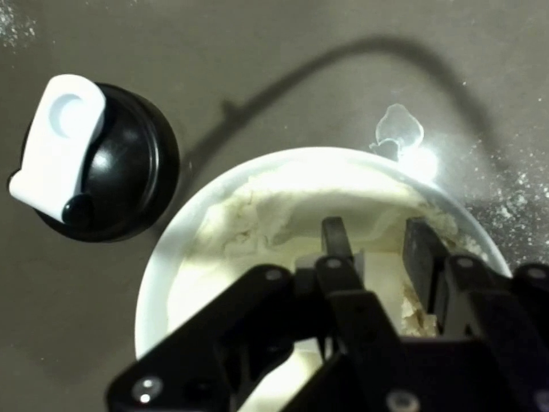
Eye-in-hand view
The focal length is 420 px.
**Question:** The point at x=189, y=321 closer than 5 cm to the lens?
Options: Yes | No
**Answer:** No

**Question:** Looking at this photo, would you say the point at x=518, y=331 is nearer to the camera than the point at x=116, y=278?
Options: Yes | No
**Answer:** Yes

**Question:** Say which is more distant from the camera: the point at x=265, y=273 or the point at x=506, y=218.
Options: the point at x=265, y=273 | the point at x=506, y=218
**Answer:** the point at x=506, y=218

